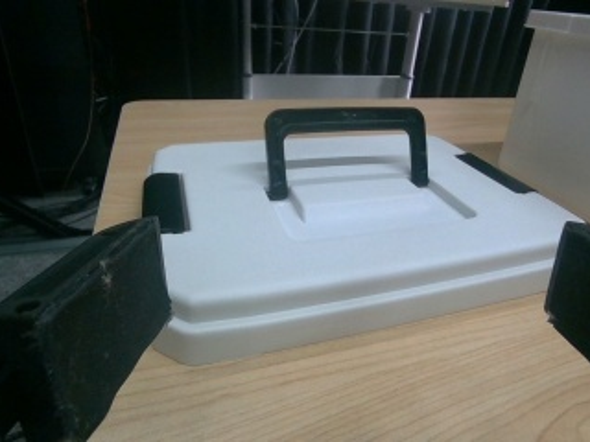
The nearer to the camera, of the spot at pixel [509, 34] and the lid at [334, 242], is the lid at [334, 242].
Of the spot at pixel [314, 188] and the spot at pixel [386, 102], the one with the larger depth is the spot at pixel [386, 102].
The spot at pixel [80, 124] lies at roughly 151.0 centimeters from the camera.
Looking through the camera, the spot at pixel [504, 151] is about 34.6 centimeters away.
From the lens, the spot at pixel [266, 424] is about 13.9 centimeters away.
